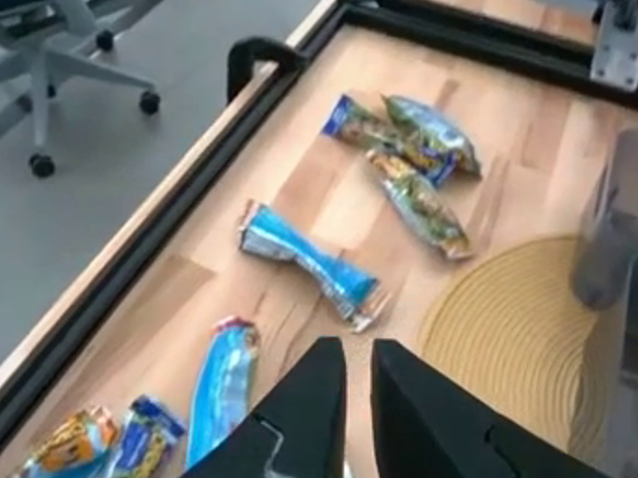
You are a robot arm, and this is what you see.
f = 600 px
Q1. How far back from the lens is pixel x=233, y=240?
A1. about 48.8 centimeters

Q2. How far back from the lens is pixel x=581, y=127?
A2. about 62.9 centimeters

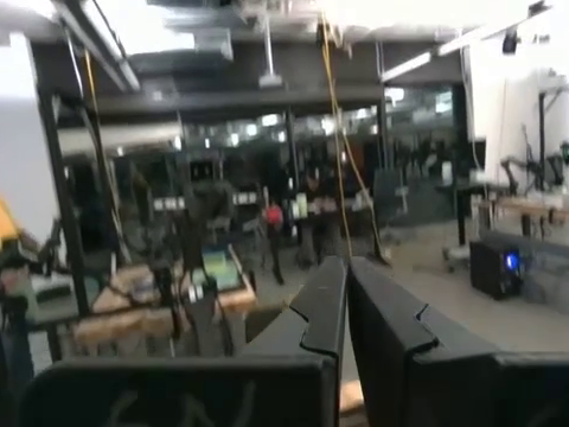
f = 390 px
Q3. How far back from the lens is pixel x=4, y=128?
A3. about 347.6 centimeters

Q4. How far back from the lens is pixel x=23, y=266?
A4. about 184.1 centimeters

